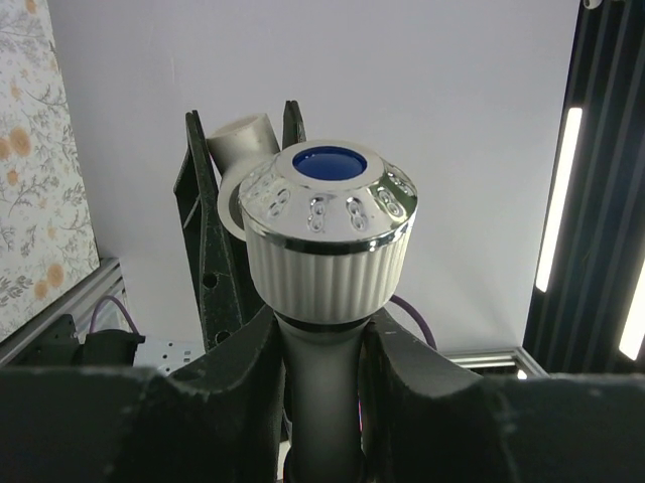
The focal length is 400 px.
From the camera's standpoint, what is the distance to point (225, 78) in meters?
0.722

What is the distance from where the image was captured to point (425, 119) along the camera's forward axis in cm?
77.8

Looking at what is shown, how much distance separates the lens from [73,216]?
26.12 inches

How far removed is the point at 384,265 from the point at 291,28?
28.75 inches

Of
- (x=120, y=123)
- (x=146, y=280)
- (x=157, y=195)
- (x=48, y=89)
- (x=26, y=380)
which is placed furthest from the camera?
(x=146, y=280)

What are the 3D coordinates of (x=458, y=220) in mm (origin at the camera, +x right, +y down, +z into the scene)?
(281, -47, 858)

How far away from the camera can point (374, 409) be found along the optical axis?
9.2 centimetres

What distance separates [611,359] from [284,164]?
2.507 m

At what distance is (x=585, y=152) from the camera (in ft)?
7.075

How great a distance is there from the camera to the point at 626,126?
72.23 inches

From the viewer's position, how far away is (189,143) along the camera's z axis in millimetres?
176

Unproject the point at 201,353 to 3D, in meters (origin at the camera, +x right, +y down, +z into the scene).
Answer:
(-0.180, 0.157, 0.554)

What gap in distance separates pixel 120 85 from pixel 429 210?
646mm

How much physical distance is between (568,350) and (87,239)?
8.492ft

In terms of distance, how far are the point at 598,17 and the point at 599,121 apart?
1.738 feet

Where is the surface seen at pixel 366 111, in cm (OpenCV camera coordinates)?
(7.3, -25.5, 76.3)

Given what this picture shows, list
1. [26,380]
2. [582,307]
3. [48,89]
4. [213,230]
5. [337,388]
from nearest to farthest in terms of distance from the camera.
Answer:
1. [26,380]
2. [337,388]
3. [213,230]
4. [48,89]
5. [582,307]

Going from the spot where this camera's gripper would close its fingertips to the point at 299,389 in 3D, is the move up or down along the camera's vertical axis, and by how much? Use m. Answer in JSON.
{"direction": "down", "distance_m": 0.022}

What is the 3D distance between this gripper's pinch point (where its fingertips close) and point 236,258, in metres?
0.076

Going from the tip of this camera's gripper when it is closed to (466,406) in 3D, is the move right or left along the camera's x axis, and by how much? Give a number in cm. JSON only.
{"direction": "right", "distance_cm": 1.7}

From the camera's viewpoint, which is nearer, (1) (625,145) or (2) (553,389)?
(2) (553,389)

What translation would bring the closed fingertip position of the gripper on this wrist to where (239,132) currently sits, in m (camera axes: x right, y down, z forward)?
(-0.037, -0.068, 0.023)

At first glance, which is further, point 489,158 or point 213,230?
point 489,158

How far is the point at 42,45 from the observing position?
0.597 meters

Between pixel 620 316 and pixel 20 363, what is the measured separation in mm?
2358

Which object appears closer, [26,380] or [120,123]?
[26,380]

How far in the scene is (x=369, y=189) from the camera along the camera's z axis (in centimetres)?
8.9
